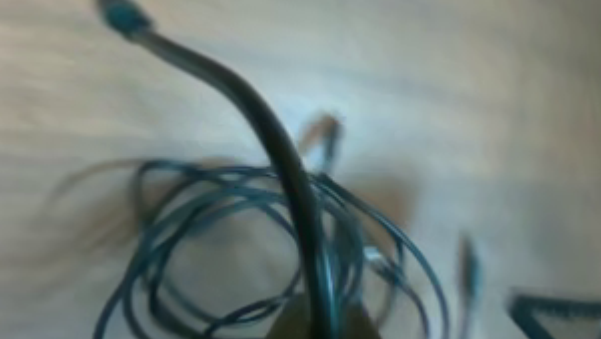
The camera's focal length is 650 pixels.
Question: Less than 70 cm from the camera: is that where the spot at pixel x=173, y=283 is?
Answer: yes

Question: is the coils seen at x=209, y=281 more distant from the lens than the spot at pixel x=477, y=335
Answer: no

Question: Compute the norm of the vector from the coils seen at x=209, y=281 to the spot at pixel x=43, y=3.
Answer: 151 mm

